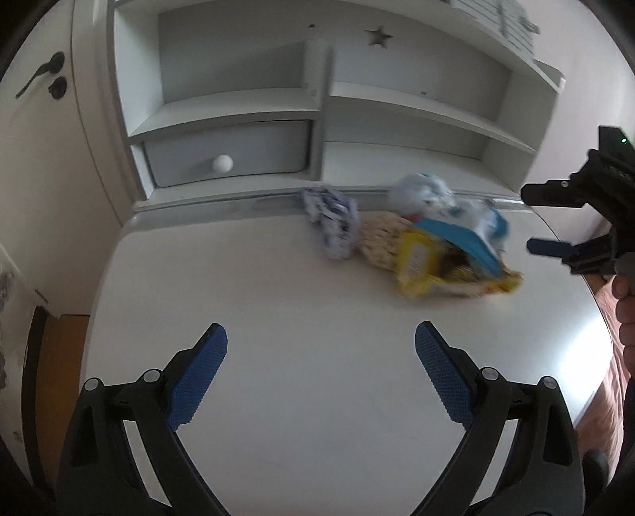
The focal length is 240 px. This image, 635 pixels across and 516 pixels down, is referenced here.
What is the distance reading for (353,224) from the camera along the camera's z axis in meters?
0.254

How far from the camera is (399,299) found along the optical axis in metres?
0.223

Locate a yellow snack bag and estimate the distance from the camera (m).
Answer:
(433, 266), 0.198 m

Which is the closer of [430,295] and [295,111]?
[430,295]

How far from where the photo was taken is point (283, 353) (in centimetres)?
18.0

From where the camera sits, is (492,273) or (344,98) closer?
(492,273)

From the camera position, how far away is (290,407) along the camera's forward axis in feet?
0.501

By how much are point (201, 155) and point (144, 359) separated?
25.4 cm

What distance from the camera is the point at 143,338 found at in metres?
0.166

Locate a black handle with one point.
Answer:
(56, 63)

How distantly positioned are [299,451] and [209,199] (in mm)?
294

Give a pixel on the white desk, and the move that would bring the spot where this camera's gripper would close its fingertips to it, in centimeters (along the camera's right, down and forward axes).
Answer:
(302,357), offset (-1.2, 4.3, 4.8)

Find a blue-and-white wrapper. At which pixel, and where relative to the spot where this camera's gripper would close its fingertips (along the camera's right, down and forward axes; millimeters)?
[472, 234], offset (117, -52, 28)

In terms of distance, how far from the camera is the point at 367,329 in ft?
0.656

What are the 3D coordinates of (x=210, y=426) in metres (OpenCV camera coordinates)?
(-0.079, 0.123, 0.133)

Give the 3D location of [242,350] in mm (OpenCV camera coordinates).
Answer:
(-60, 73, 177)

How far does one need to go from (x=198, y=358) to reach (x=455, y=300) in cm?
24.0

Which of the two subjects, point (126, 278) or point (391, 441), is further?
point (126, 278)

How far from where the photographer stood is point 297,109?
10.04 inches

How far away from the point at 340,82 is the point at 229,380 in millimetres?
444

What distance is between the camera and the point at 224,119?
239mm

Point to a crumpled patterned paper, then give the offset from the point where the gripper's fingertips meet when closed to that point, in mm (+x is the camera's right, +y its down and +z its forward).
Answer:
(331, 220), offset (14, -74, 123)
